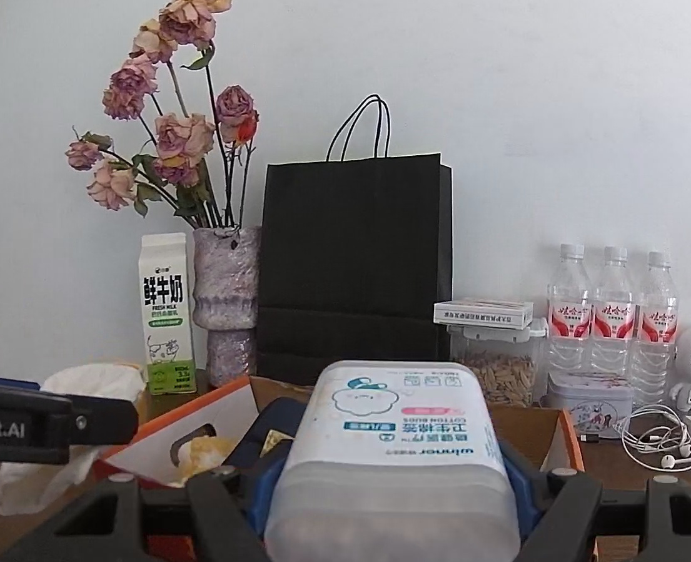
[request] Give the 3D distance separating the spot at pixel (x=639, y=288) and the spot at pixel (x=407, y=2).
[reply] 56.3 cm.
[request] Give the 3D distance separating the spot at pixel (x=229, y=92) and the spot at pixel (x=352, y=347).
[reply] 37.4 cm.
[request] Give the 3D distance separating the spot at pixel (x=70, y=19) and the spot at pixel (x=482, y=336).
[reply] 129.4 cm.
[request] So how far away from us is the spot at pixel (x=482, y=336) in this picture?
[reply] 51.7 cm.
